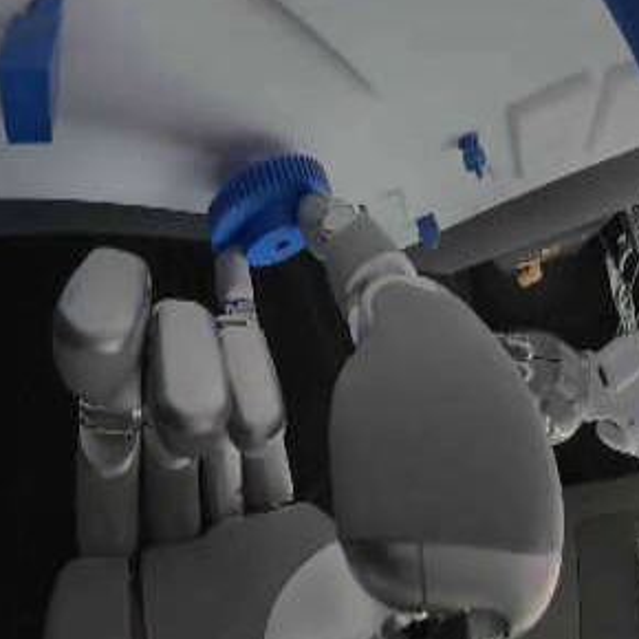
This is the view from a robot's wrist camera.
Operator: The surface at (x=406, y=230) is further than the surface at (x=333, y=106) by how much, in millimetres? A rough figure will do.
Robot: 180
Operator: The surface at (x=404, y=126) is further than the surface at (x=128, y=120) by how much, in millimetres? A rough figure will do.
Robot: 53
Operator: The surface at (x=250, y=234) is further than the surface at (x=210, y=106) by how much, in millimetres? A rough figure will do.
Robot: 30
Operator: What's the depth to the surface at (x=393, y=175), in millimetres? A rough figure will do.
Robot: 182
